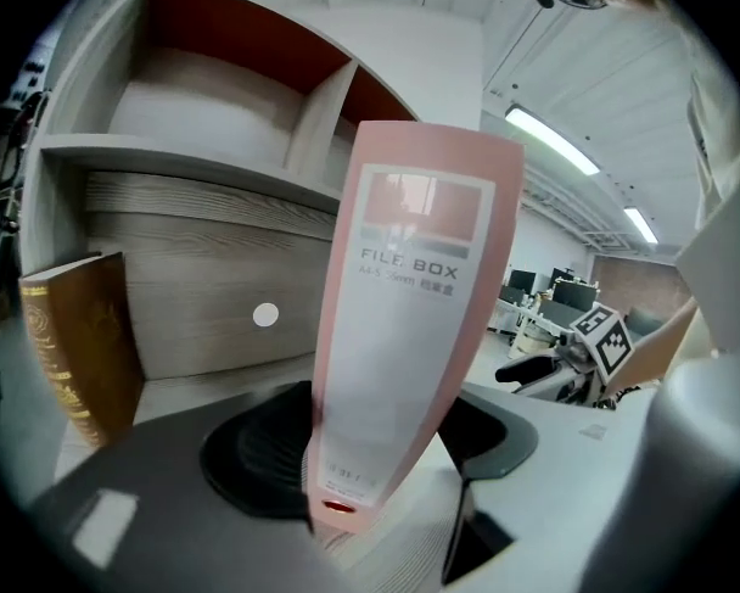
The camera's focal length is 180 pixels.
Prompt: Guess how far the surface at column 530, row 305 is from the lens. In inches, please.
Response: approx. 92.1 inches

Prompt: Guess how far the pink file box near column 405, row 270 is from the lens. In inches, please.
Response: approx. 2.7 inches

Prompt: Guess how far the surface at column 500, row 397 is from the lens. In inches, please.
Response: approx. 2.8 inches

Prompt: Guess how far the surface at column 463, row 246 is from the lens. In inches, please.
Response: approx. 2.5 inches

Prompt: Guess how far the surface at column 408, row 291 is from the lens. In inches, please.
Response: approx. 2.7 inches

Prompt: Guess how far the surface at column 335, row 365 is from the lens. In inches, please.
Response: approx. 3.3 inches

Prompt: The surface at column 475, row 240 — depth? In inches, please.
Response: approx. 2.4 inches

